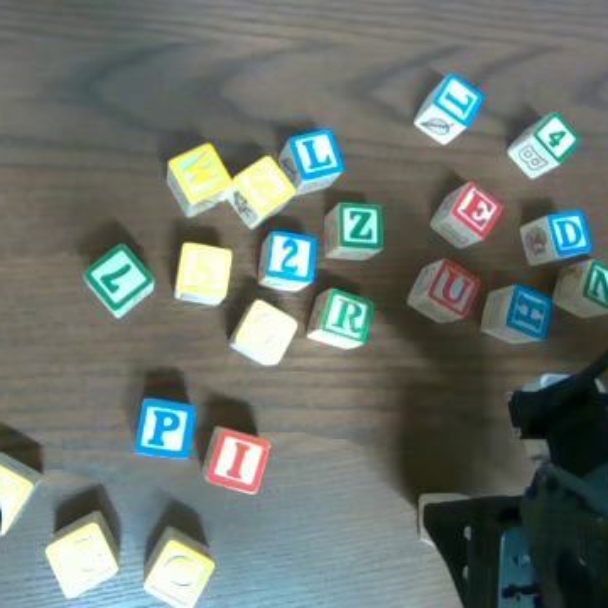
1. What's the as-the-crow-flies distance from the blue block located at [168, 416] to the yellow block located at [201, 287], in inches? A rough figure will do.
3 inches
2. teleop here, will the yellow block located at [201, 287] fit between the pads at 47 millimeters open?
Yes
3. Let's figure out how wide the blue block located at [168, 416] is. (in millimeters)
About 30 millimeters.
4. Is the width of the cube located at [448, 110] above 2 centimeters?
Yes
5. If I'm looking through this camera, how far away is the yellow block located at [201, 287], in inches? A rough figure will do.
Close to 13 inches.
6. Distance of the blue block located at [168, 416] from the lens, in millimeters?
Estimated at 311 millimeters.
